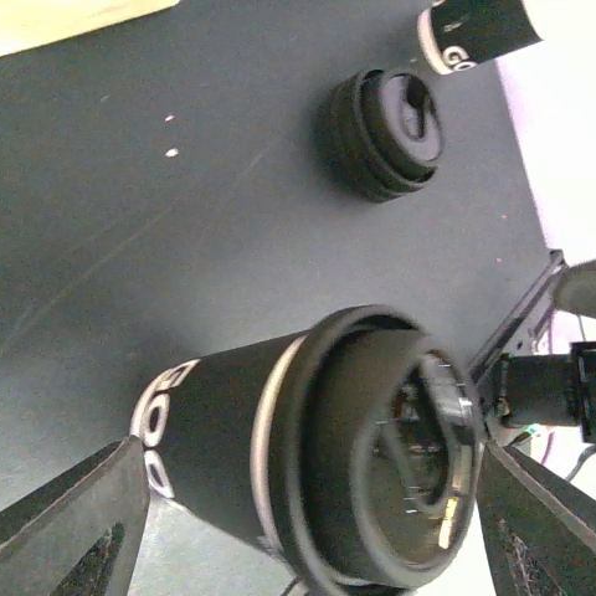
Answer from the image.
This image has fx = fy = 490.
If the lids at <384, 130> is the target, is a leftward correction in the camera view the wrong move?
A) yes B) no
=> A) yes
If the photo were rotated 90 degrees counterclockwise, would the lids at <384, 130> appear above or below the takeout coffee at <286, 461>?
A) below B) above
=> B) above
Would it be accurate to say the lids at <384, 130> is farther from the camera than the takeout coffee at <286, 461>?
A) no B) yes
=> B) yes
